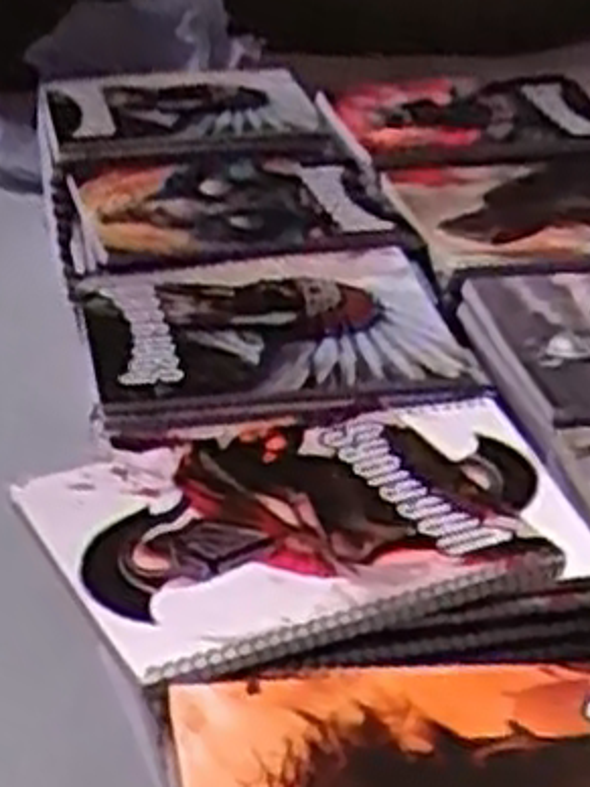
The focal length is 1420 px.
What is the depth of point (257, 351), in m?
0.76
